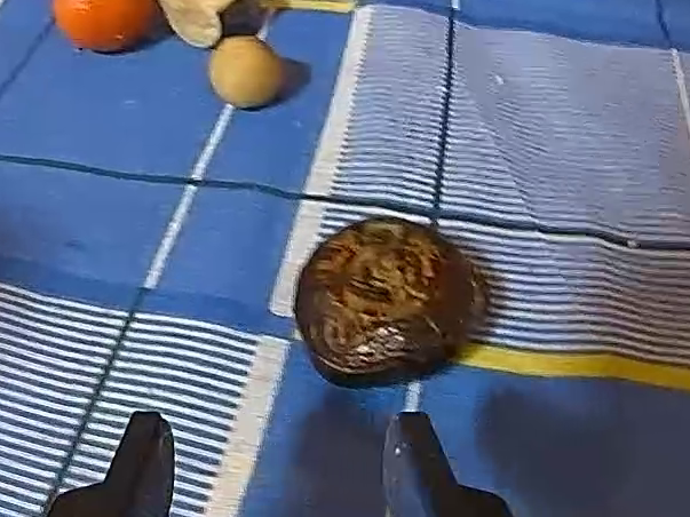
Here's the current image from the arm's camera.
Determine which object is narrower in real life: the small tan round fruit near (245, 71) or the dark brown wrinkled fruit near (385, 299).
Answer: the small tan round fruit
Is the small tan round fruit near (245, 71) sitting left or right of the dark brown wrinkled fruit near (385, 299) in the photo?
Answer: left
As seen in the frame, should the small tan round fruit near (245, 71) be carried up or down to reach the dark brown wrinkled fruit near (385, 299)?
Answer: down
